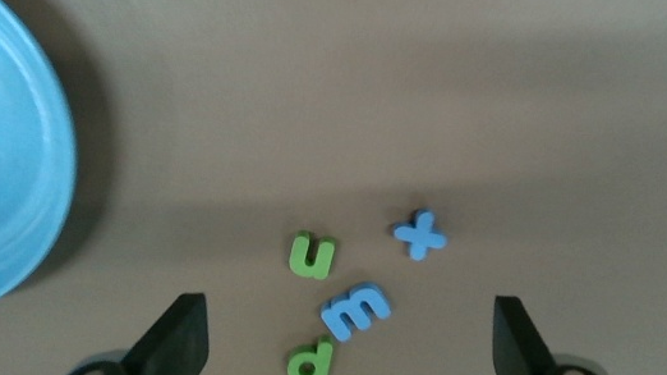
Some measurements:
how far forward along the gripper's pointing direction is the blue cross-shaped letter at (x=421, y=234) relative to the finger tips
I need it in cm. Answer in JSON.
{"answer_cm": 11.6}
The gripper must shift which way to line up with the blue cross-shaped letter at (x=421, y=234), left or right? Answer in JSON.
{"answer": "right"}
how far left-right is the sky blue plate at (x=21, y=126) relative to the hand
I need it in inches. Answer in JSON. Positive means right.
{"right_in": -6.9}
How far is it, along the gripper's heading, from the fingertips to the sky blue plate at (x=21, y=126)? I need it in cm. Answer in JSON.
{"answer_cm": 9.4}
